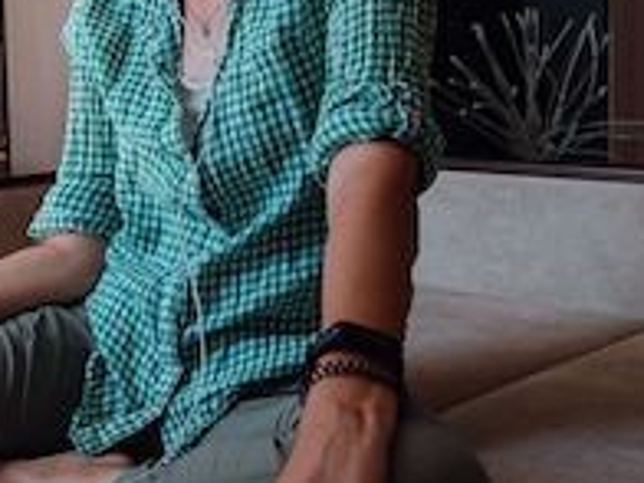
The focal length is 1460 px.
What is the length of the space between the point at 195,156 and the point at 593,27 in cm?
269

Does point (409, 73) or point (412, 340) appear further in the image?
point (412, 340)

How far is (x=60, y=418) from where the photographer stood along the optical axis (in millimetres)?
1398

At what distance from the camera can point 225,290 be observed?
1.29 m

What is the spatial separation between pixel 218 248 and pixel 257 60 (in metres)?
0.17

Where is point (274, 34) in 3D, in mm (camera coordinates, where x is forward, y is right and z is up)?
(1273, -41, 180)

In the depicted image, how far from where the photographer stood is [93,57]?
1446mm

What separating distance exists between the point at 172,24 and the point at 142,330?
0.29 metres

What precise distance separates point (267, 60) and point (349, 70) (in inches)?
4.1

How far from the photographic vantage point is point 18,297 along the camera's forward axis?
1.45 meters

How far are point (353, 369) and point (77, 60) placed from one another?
0.59 m

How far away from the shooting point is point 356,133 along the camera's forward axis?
1157mm

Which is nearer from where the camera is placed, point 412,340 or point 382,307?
point 382,307

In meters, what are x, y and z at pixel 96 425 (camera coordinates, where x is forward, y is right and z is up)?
(1.38, -0.21, -0.17)

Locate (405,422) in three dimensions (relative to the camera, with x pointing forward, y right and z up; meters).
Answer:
(1.05, 0.06, -0.12)

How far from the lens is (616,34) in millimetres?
3865

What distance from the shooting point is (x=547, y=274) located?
217cm

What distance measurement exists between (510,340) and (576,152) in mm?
1943

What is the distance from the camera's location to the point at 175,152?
4.34 ft

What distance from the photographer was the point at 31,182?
218 cm
